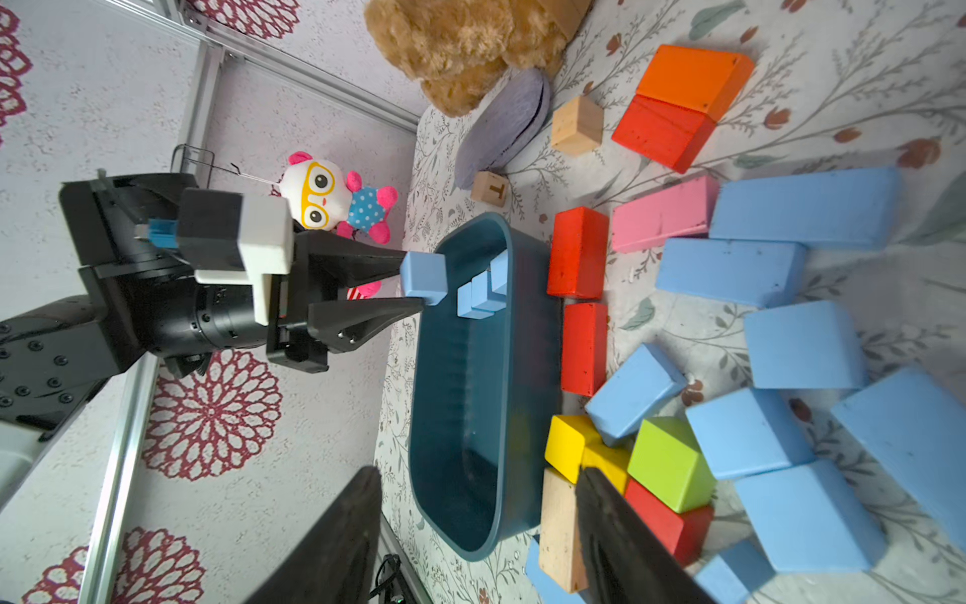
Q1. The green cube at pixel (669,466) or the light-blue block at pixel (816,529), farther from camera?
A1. the green cube

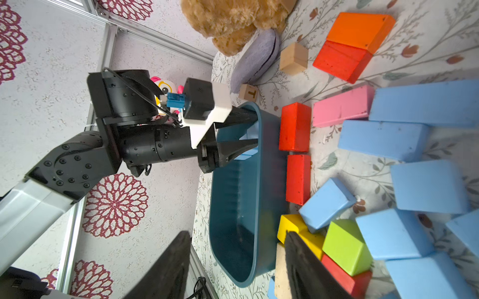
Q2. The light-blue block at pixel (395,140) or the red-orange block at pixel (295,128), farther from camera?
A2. the red-orange block

